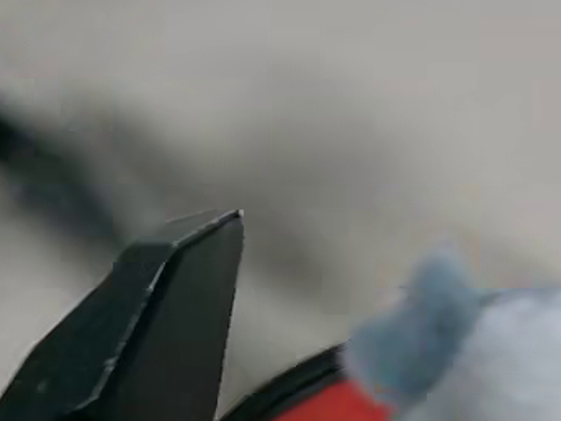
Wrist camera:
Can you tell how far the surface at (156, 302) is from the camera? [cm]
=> 7.2 cm
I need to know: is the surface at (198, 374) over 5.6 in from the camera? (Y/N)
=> N
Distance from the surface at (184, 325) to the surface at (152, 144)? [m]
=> 0.233 m
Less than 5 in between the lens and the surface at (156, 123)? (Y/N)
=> N
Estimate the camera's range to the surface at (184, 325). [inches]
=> 3.1 in
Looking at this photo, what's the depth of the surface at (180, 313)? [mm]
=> 77 mm
